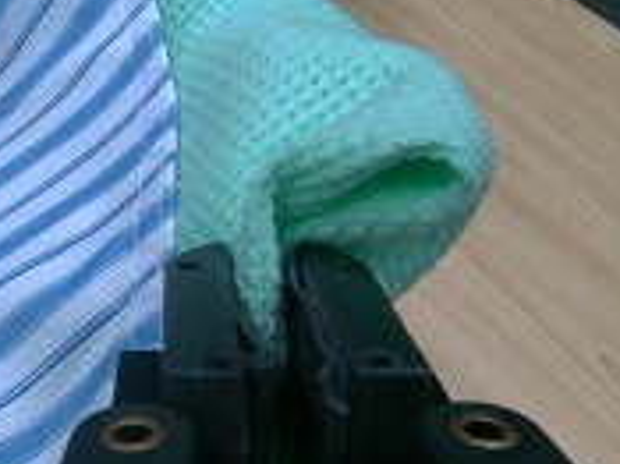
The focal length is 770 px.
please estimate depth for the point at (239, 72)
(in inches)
4.3
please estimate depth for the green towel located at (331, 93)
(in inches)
3.9
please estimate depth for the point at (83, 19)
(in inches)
5.3
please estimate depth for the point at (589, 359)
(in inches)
12.7
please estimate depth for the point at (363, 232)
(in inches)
4.0
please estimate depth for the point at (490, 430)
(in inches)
2.8
